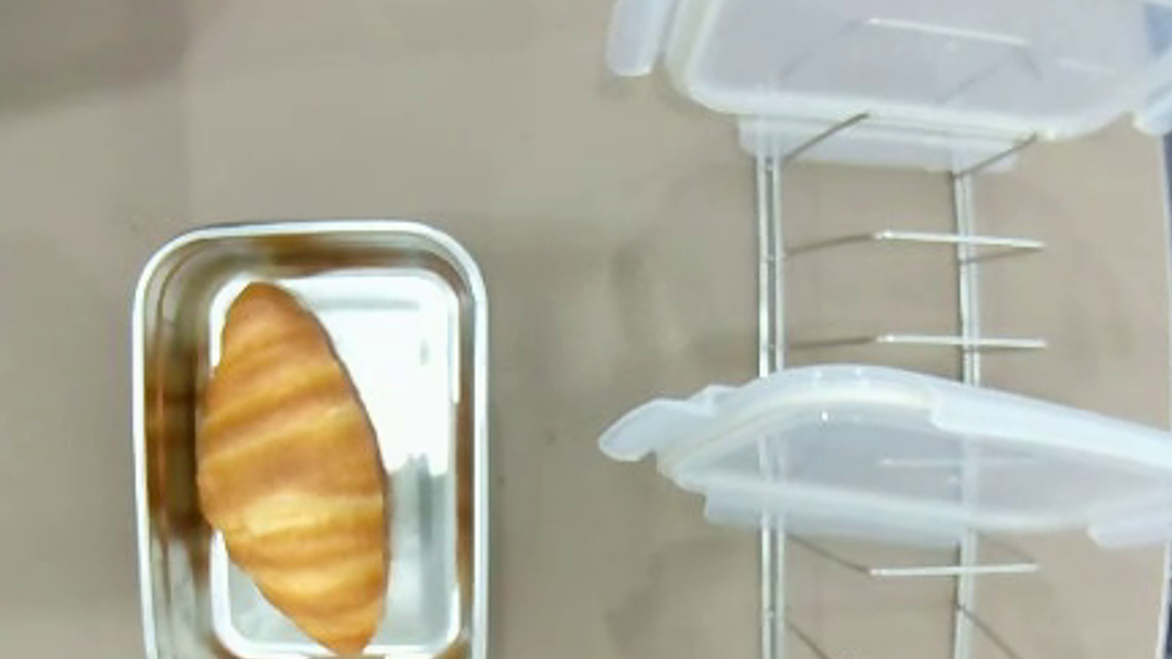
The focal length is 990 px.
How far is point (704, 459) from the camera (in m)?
0.311
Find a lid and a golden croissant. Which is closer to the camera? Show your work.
Lid: pixel (942, 17), depth ≈ 27.8 cm
Golden croissant: pixel (291, 465), depth ≈ 34.9 cm
Depths: 27.8 < 34.9
Closer: lid
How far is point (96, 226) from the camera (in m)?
0.380
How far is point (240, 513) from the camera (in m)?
0.351
